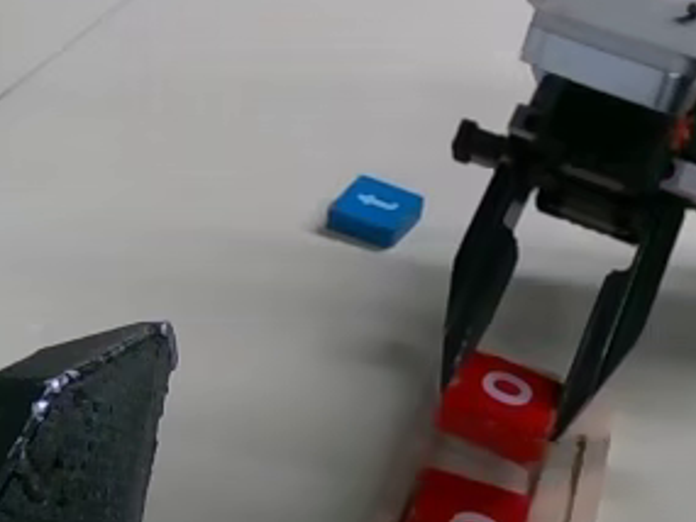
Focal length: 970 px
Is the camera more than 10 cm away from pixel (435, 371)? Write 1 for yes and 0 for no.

1

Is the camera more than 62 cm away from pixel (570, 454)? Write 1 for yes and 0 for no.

0

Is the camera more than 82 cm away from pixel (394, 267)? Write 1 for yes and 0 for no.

0

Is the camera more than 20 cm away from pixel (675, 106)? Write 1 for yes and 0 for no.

1

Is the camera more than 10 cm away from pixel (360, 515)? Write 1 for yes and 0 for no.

1

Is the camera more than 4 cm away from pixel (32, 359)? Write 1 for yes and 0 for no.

1

